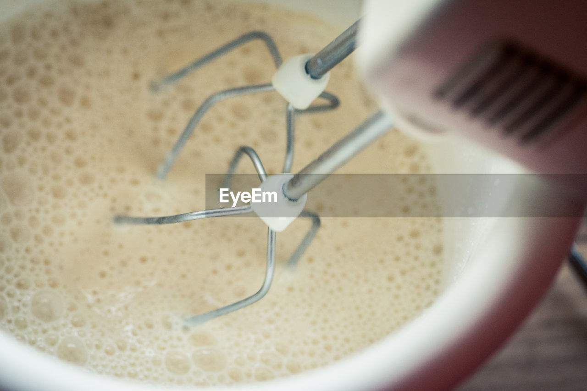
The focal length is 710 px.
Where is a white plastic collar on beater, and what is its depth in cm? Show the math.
Pixel: (298, 82)
Edge pixels: (281, 64), (314, 98)
Span in the image = sqrt((314 - 281)^2 + (98 - 64)^2) = 47 px
Real span: about 1.5 cm
Distance = focal length * real span / span in the image = 710 * 1.5 / 47 = 22.7 cm
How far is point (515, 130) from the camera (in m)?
0.15
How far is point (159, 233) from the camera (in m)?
0.26
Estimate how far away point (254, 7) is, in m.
0.29
